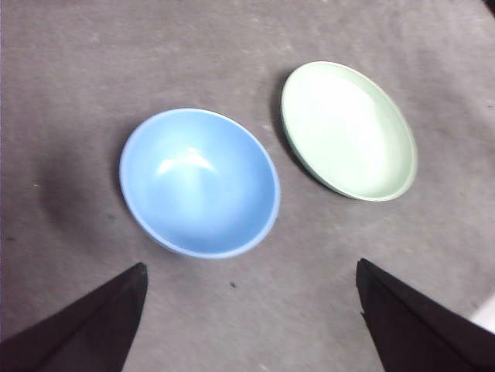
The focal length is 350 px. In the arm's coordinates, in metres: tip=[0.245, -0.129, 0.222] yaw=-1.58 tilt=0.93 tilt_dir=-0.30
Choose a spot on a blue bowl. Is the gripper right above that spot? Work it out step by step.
Blue bowl: at (199, 186)
Spot straight below the gripper: (166, 339)
Gap right in the image ≈ 0.013 m
Gap up in the image ≈ 0.137 m
Image right, in the arm's axes = (cos(yaw), sin(yaw)) = (cos(-1.58), sin(-1.58)) = (-0.009, -1.000)
Image up, in the arm's axes = (-sin(yaw), cos(yaw)) = (1.000, -0.009)
Move = gap right × image right + gap up × image up = 0.013 × (-0.009, -1.000) + 0.137 × (1.000, -0.009) = (0.137, -0.014) m
Target = tip + move = (0.245, -0.129) + (0.137, -0.014) = (0.382, -0.143) m
Length of the move = √(0.137² + (-0.014)²) = 0.138 m
Lined up (within 0.02 m)? 0.138 ≥ 0.02, so no
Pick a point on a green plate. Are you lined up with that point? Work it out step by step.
Green plate: at (349, 135)
Spot straight below the gripper: (166, 339)
Gap right in the image ≈ 0.212 m
Gap up in the image ≈ 0.260 m
Image right, in the arm's axes = (cos(yaw), sin(yaw)) = (cos(-1.58), sin(-1.58)) = (-0.009, -1.000)
Image up, in the arm's axes = (-sin(yaw), cos(yaw)) = (1.000, -0.009)
Move = gap right × image right + gap up × image up = 0.212 × (-0.009, -1.000) + 0.260 × (1.000, -0.009) = (0.258, -0.214) m
Target = tip + move = (0.245, -0.129) + (0.258, -0.214) = (0.503, -0.343) m
Length of the move = √(0.258² + (-0.214)²) = 0.335 m
Lined up (within 0.02 m)? 0.335 ≥ 0.02, so no
